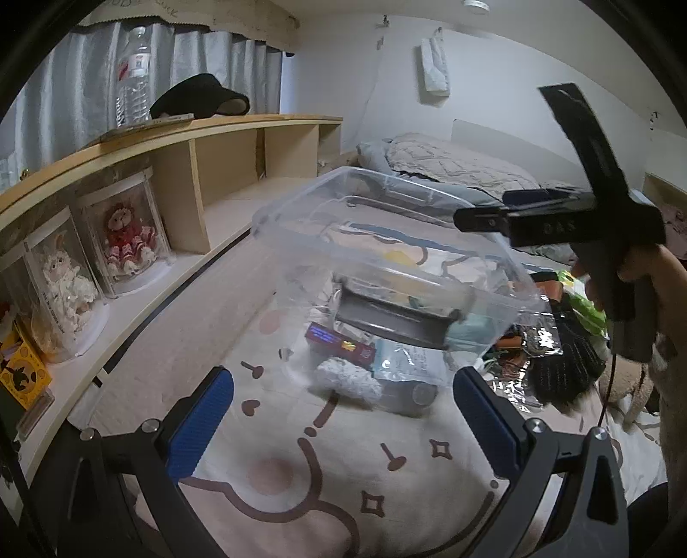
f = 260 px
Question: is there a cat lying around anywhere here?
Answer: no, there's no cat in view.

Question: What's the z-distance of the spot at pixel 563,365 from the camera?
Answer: Its depth is about 29.4cm.

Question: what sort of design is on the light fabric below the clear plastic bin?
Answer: brown curvy lines, dots and little diamond shapes

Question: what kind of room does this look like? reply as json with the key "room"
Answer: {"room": "bedroom"}

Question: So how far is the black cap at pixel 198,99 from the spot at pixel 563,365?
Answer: roughly 82.5cm

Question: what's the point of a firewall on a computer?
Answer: it filters network traffic to block connections that aren't allowed.

